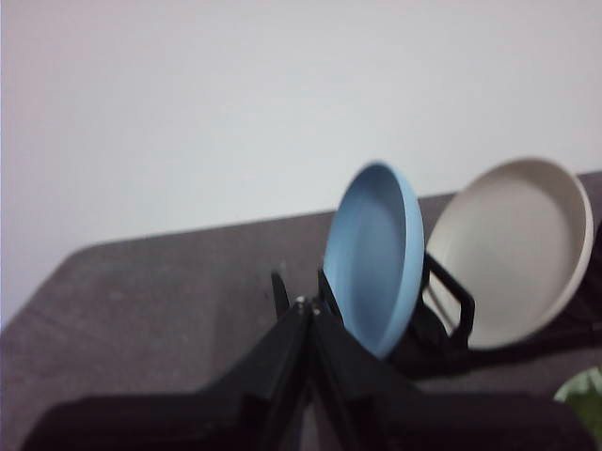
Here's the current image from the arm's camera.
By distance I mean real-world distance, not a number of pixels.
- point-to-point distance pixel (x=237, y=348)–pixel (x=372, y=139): 18.4 inches
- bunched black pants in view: No
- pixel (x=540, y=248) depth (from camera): 15.5 inches
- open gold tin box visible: No
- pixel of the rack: (x=467, y=314)
